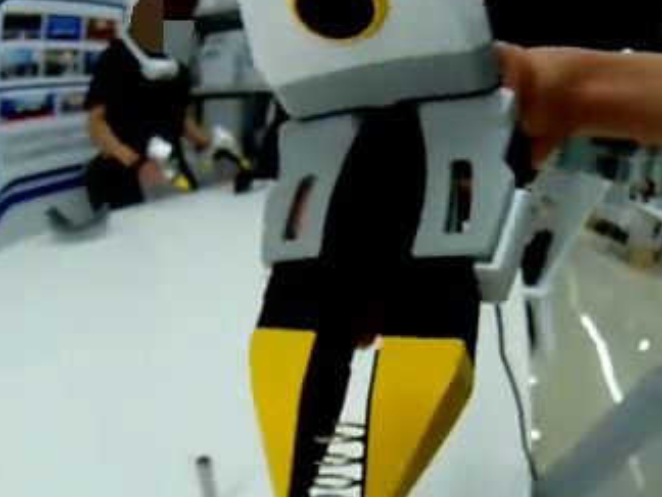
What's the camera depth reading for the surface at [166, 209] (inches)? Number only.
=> 50.8
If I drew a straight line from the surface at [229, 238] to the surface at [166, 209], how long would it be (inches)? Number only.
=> 17.0
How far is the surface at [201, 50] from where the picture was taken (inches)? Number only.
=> 103.8
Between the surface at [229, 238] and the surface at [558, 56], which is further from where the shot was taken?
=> surface at [229, 238]
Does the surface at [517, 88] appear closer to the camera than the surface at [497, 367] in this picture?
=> Yes.
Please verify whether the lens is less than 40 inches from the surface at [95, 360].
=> Yes.
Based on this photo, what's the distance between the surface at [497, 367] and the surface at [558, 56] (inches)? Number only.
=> 16.7
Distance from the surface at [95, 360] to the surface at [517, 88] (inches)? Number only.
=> 19.7
